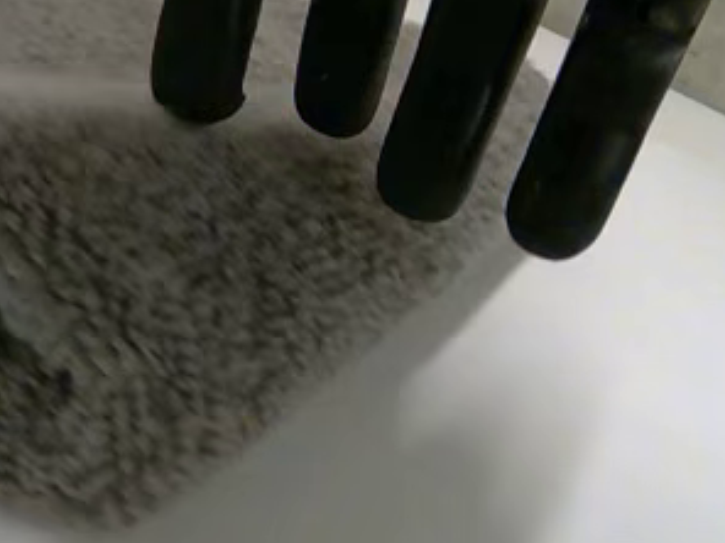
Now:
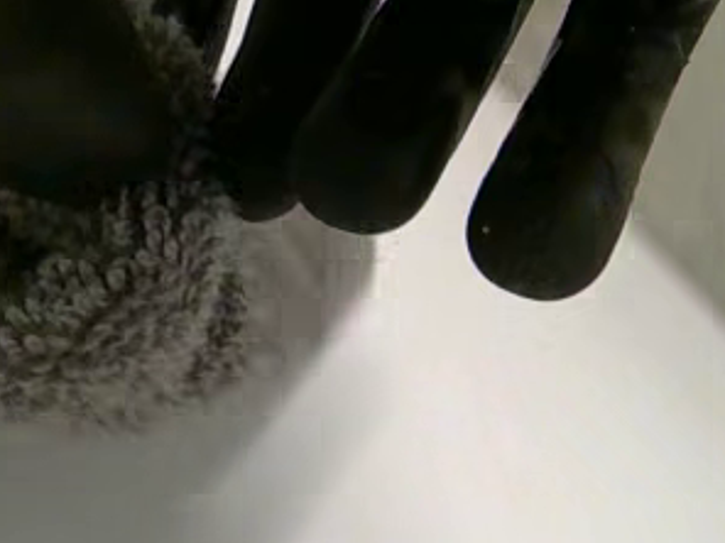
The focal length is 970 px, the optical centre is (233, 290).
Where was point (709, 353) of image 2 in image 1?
out of view
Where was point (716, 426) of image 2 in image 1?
out of view
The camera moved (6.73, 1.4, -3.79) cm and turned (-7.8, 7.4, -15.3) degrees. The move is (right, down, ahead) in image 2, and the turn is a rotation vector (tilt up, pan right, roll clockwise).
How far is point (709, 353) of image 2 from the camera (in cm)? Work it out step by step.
Match in image 1: out of view, so can't triangulate
Depth by eye ≈ 54.6 cm
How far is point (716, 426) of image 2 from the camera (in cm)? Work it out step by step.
Match in image 1: out of view, so can't triangulate
Depth by eye ≈ 47.0 cm
